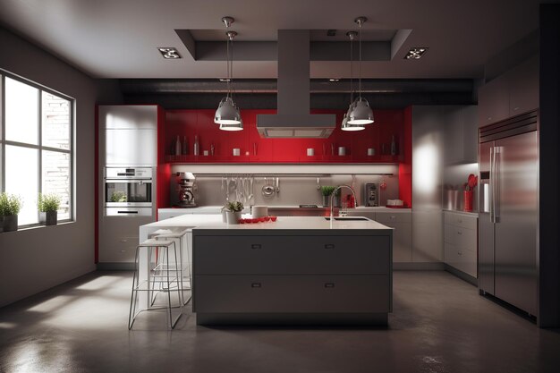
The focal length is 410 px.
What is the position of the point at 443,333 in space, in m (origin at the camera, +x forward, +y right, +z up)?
(3.52, 1.41, -1.27)

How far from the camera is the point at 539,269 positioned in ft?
12.1

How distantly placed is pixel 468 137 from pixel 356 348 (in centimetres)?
408

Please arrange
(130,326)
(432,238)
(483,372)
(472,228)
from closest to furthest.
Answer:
(483,372), (130,326), (472,228), (432,238)

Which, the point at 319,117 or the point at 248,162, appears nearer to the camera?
the point at 319,117

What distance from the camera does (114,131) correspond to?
619cm

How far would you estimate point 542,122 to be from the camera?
12.1 feet

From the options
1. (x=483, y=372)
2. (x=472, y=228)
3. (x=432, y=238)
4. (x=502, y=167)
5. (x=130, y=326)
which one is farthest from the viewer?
(x=432, y=238)

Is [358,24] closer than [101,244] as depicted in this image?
Yes

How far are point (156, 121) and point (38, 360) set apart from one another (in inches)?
155

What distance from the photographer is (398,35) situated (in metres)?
4.70

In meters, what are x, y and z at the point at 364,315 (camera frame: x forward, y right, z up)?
(3.70, 0.77, -1.17)

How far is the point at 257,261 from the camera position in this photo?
3.64m

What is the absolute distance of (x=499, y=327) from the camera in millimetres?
3670

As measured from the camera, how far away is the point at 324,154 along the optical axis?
673 centimetres

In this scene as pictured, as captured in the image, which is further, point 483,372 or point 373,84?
point 373,84

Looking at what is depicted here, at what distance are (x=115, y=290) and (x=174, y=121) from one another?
298cm

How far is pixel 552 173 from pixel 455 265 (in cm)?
247

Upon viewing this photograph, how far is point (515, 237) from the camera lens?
4055 millimetres

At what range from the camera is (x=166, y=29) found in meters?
4.18

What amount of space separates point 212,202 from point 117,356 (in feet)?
13.6

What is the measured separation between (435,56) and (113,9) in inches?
145

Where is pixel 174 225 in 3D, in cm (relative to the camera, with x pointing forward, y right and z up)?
(408, -106, -40)
